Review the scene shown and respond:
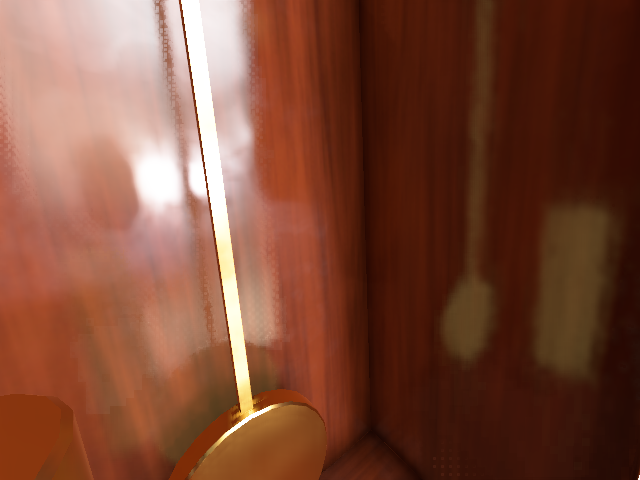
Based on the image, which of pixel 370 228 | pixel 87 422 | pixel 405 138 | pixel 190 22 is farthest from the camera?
pixel 370 228

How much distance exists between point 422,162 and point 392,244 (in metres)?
0.085

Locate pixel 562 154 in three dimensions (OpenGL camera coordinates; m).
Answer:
(0.143, 0.051, -0.143)

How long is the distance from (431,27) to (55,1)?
0.238m

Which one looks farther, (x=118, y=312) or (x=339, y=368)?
(x=339, y=368)

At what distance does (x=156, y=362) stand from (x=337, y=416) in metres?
0.220

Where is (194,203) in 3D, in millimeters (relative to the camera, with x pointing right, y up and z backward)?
(-90, 26, -174)

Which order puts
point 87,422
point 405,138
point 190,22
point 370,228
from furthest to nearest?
point 370,228, point 405,138, point 87,422, point 190,22

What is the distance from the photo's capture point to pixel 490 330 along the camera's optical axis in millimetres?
190

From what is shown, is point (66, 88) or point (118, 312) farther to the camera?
point (118, 312)

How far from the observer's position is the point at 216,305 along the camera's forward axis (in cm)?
19.1

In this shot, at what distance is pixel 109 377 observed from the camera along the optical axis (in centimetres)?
15.7

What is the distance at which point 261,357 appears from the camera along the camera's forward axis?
220mm

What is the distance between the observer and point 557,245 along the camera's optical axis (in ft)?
0.496

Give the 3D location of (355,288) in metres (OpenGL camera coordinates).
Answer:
(0.042, -0.057, -0.283)

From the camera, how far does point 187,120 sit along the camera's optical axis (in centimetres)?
16.6

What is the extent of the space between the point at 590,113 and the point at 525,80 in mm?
41

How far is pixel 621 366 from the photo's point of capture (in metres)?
0.138

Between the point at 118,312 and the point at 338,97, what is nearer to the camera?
the point at 118,312

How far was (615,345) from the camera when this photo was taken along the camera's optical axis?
0.453ft

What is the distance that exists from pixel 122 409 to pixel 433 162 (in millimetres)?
294

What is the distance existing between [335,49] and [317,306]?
0.252 metres

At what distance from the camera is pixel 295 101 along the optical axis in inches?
8.34
